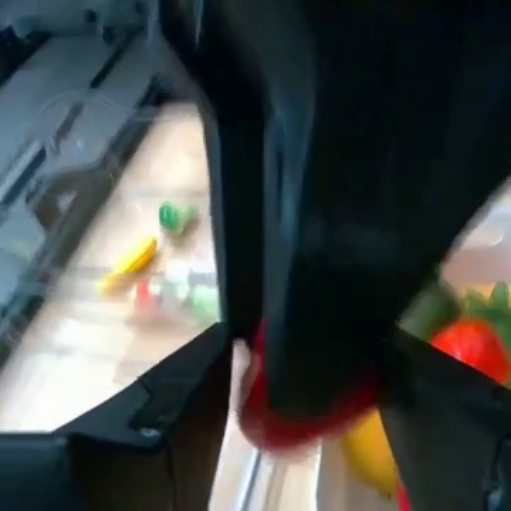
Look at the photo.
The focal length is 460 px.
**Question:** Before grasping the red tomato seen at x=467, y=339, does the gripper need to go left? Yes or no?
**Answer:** no

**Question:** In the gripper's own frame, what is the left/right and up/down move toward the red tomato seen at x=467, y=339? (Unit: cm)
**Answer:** right 7.3 centimetres, then down 4.0 centimetres

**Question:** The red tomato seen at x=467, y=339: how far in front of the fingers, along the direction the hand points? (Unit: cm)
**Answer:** 7.0 centimetres

